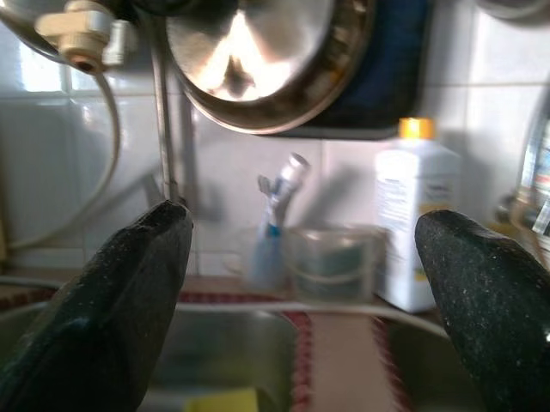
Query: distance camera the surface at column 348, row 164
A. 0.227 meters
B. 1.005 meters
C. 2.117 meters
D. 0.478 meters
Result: D
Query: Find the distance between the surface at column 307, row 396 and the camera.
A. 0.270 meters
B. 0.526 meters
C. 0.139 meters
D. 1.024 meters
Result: A
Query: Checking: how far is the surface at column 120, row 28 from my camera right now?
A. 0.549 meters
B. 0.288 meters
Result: B
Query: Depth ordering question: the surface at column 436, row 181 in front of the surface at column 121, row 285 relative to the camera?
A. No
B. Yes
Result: A
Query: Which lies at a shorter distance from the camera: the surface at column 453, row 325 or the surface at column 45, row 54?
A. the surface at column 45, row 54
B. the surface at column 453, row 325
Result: B
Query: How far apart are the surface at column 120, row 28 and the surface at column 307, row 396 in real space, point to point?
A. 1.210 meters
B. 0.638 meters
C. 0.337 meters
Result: C
